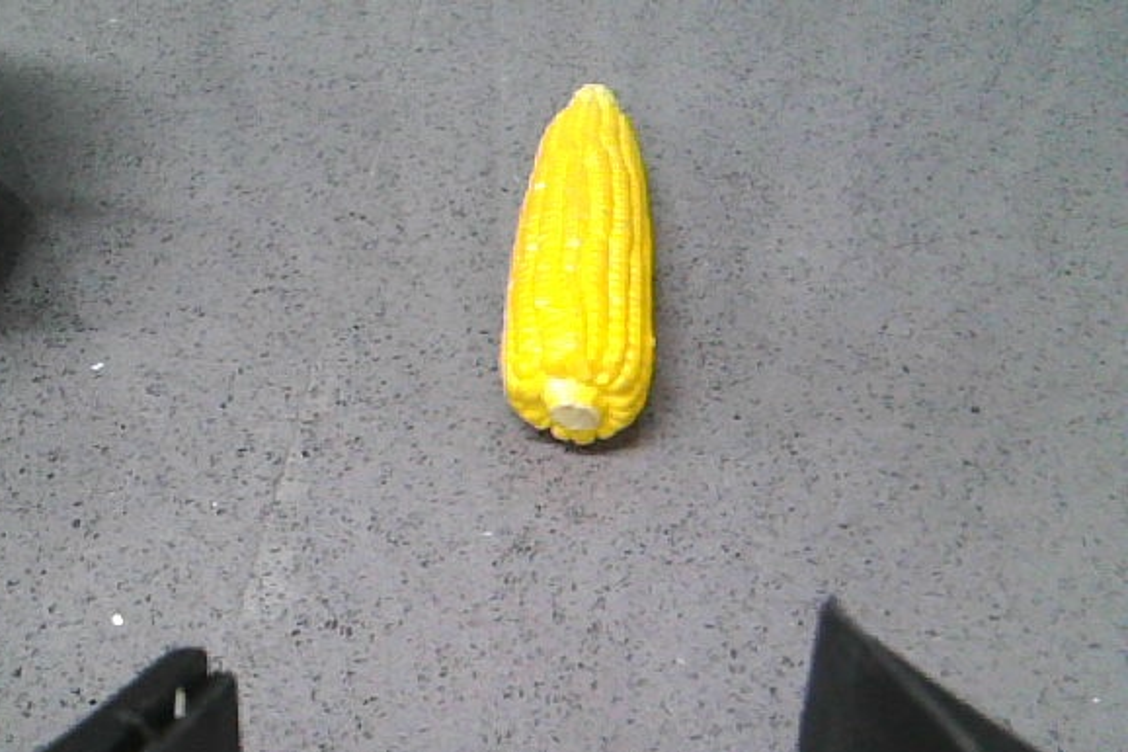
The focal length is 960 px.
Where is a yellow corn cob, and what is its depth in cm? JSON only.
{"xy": [578, 336], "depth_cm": 30.3}
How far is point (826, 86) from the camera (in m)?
0.459
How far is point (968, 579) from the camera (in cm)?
30.1
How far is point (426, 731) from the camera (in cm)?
27.5
